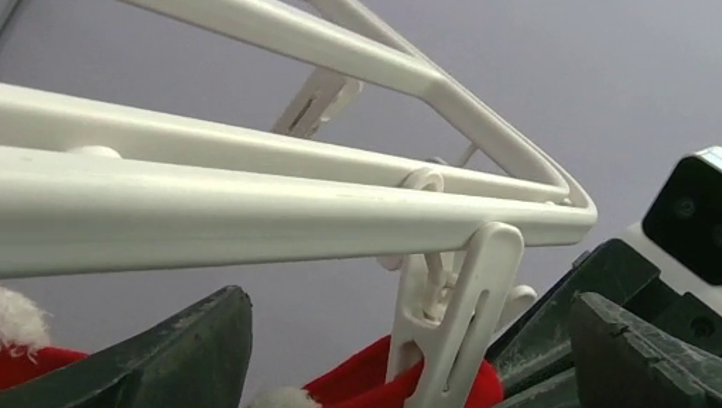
Operator: How far is the spot at column 311, row 213 from me, looking through this camera (centimetres)? Just the number.
Robot: 10.4
Operator: Calculate the distance from the spot at column 418, row 34 to the spot at column 362, row 328. Report lengths in centimetres. Just the number.
Robot: 31.8
Operator: What's the z-distance of the spot at column 693, row 225 from the camera (centimetres)? Just the number.
Robot: 23.1
Operator: Which is the more faraway one, the spot at column 418, row 34 or the spot at column 65, row 381?
Robot: spot at column 418, row 34
Operator: how far away is the spot at column 555, row 50 from the camera in this shot
Report lengths in centimetres. Just the number.
Robot: 63.3
Operator: If you measured straight from the spot at column 65, row 381 to the spot at column 555, row 50 with a ruler, what would you get (centimetres)? Just the number.
Robot: 62.4
